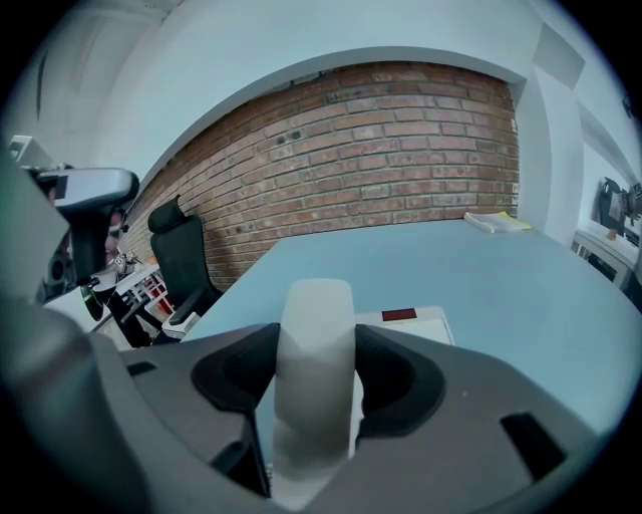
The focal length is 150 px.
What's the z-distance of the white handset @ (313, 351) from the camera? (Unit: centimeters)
7.7 cm or so.
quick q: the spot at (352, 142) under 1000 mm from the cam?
yep
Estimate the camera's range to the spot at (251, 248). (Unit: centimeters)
I'd say 84.4 cm.
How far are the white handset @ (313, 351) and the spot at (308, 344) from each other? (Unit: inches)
Best guess: 0.2 in.
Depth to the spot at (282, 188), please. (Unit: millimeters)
Maybe 647 mm.
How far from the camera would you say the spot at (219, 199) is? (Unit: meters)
The spot at (219, 199) sits about 0.740 m away.
